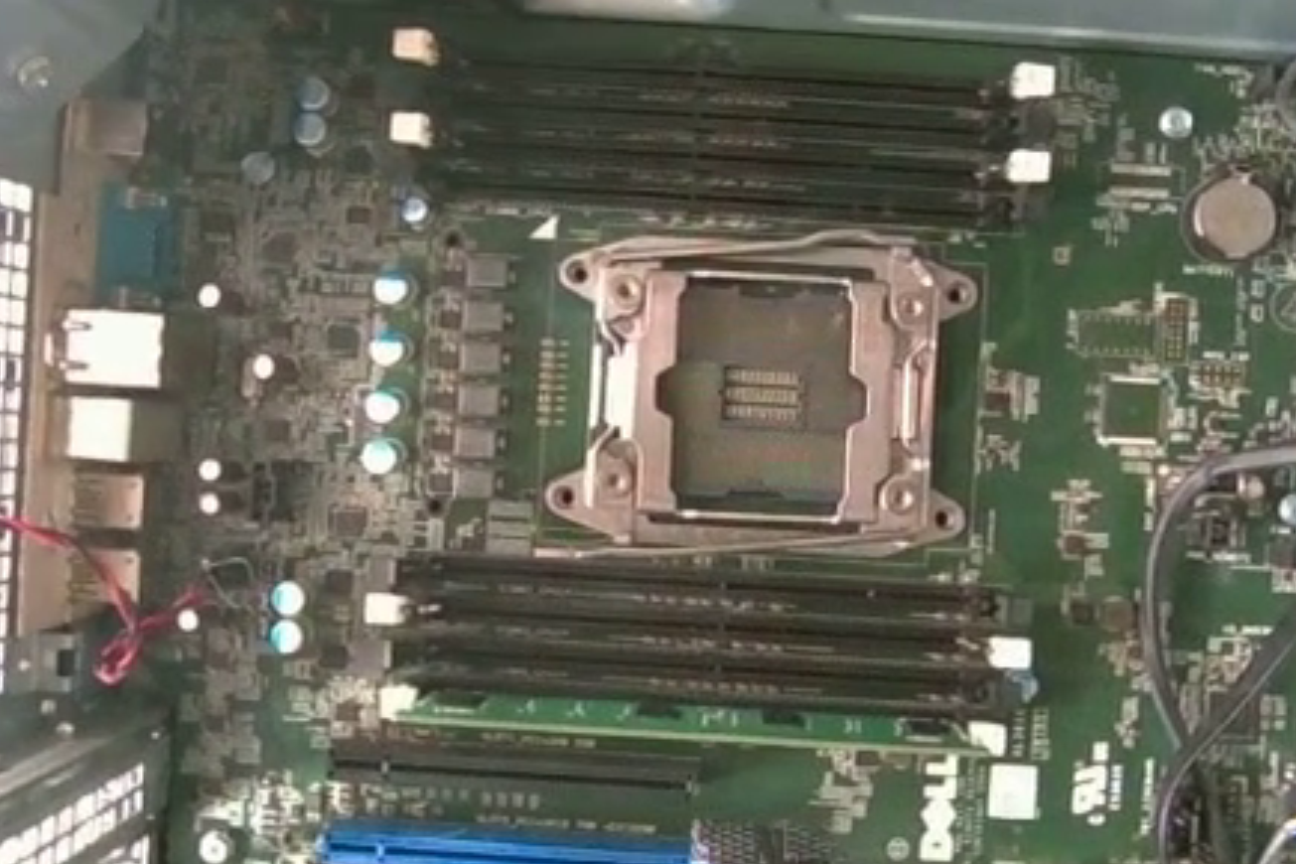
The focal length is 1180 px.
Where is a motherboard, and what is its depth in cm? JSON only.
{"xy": [692, 412], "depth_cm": 29.3}
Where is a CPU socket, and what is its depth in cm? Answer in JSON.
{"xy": [764, 367], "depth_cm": 29.4}
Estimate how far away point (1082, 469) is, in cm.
29.5
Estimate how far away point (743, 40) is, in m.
0.30
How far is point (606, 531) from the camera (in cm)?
29.5
